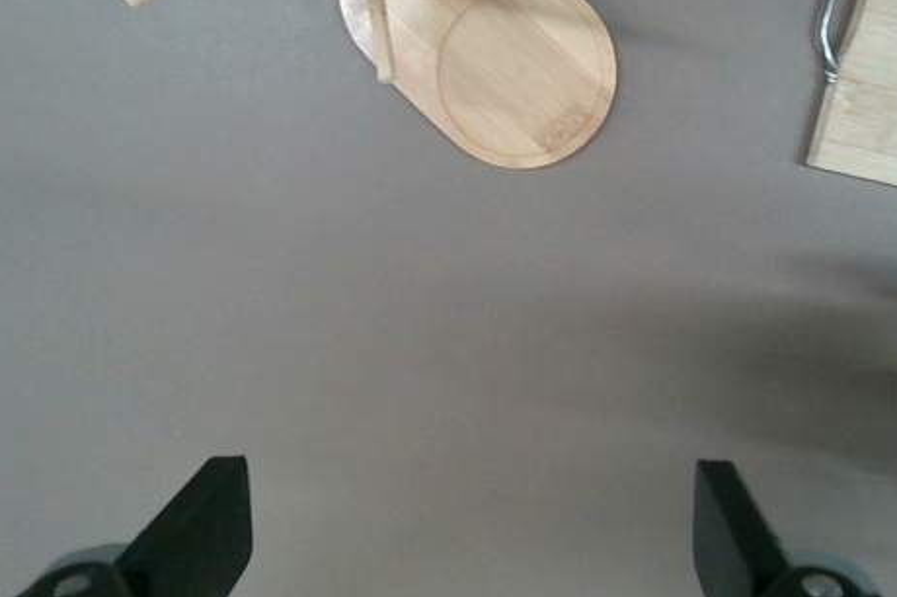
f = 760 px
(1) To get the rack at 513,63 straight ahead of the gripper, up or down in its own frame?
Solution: up
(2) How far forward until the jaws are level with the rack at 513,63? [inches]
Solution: 15.5 in
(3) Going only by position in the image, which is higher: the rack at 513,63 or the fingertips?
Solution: the rack at 513,63
